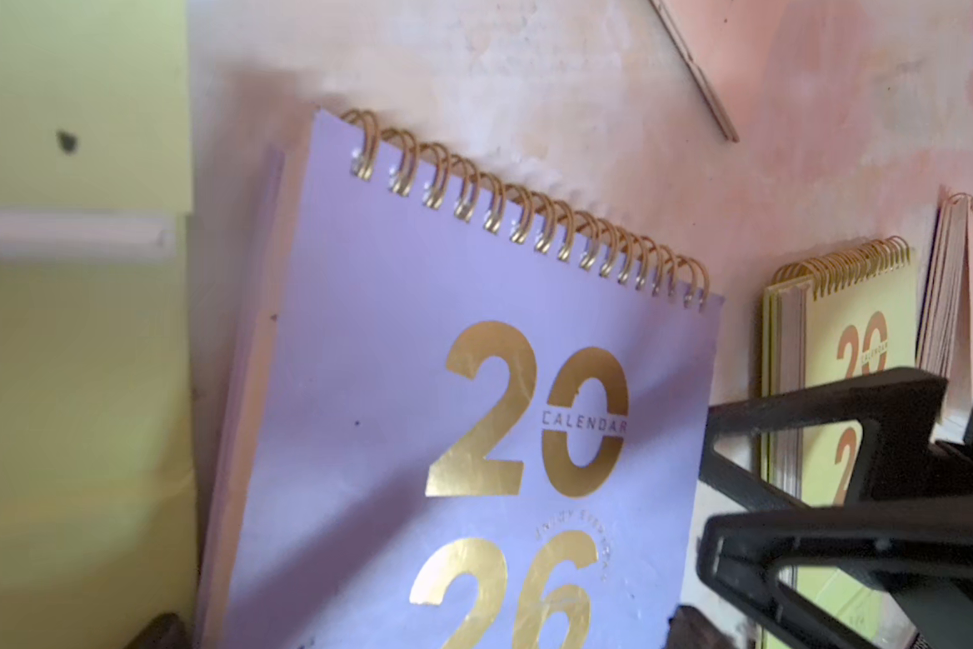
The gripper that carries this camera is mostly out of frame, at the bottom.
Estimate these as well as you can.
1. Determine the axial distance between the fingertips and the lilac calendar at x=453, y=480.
2.7cm.
